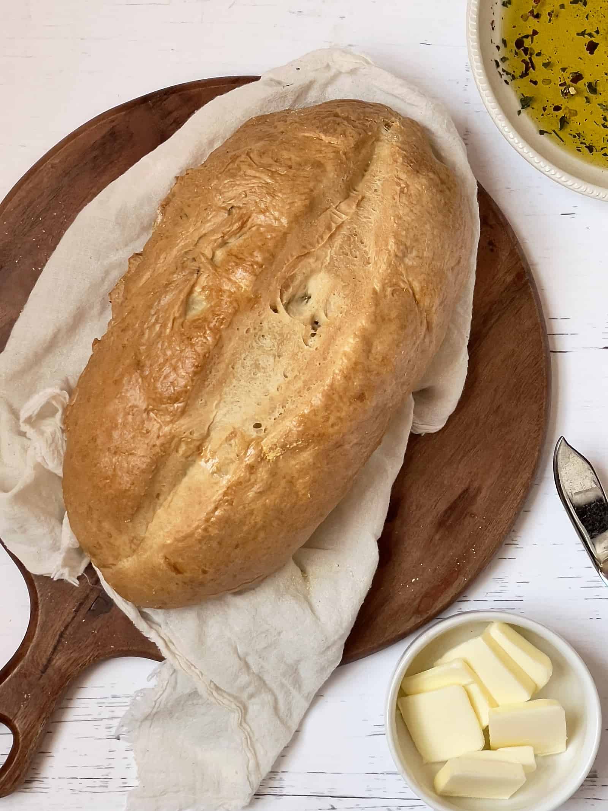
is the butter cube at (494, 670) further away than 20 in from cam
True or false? True.
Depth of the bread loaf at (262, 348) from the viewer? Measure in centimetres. Approx. 56.9 cm.
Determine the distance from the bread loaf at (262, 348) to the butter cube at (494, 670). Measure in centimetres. Approx. 22.8 cm.
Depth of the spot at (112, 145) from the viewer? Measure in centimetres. Approx. 65.8 cm.
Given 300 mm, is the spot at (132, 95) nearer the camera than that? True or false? False.
